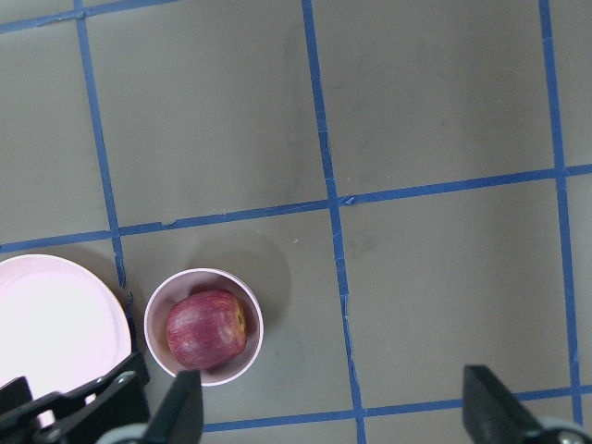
forward gap from the jaw tips along the approach axis to the dark red apple seen at x=206, y=324: 238mm
the plate seen at x=65, y=332 from gripper fingertips: 425mm
remaining fingertip advance to the bowl seen at x=191, y=281: 284mm
left/right shift for the dark red apple seen at x=206, y=324: Left by 100mm
